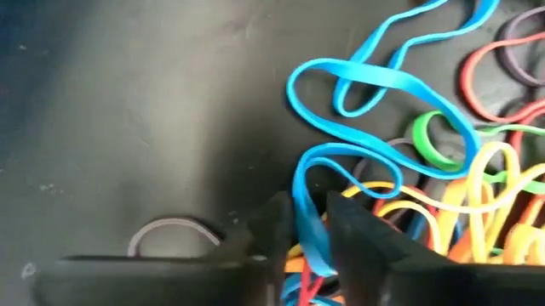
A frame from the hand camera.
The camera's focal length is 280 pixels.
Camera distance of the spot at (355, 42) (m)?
0.110 meters
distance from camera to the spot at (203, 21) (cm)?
10.1 centimeters
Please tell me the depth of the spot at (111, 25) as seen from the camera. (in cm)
9.7 centimeters
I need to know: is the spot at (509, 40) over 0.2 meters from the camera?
no
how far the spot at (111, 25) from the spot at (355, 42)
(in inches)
3.6 inches
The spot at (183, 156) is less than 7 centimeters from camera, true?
no
